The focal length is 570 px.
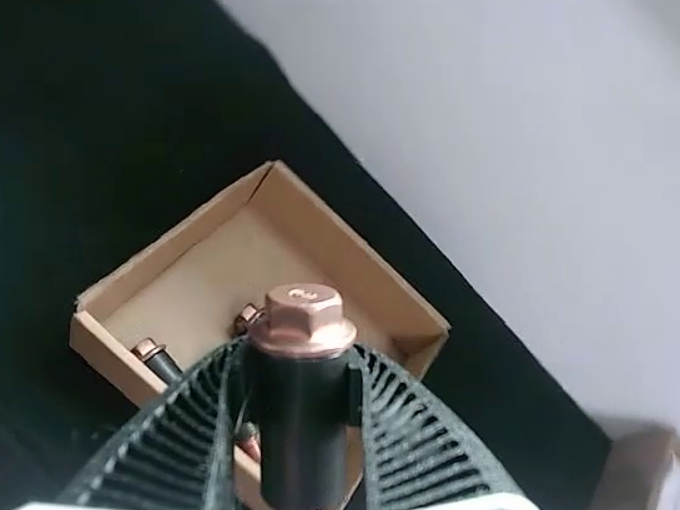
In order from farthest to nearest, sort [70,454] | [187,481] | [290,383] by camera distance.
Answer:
1. [70,454]
2. [290,383]
3. [187,481]

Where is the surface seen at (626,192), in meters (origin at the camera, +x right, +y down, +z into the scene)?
(0.168, -0.036, 0.340)

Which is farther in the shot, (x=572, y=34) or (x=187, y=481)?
(x=572, y=34)

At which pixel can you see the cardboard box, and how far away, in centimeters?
[216,277], 33.4 centimeters

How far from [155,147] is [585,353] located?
331mm

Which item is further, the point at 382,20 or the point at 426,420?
the point at 382,20

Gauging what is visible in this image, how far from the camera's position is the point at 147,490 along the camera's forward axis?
0.084m

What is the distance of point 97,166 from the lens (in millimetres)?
345

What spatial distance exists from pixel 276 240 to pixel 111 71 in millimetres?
167

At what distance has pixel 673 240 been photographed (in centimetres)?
33.9

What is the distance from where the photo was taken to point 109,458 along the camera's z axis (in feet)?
0.285

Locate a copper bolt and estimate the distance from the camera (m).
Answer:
(302, 319), 0.115 m

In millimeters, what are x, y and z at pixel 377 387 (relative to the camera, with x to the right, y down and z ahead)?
(7, 26, 112)

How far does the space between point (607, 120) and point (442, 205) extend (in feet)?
0.410

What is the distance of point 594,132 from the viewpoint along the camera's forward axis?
1.091 feet

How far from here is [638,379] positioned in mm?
398

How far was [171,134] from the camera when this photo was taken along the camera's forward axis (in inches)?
15.13

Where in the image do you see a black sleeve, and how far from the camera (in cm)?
(297, 427), 11.9 cm

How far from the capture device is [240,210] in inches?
14.24

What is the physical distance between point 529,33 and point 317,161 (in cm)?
17.5
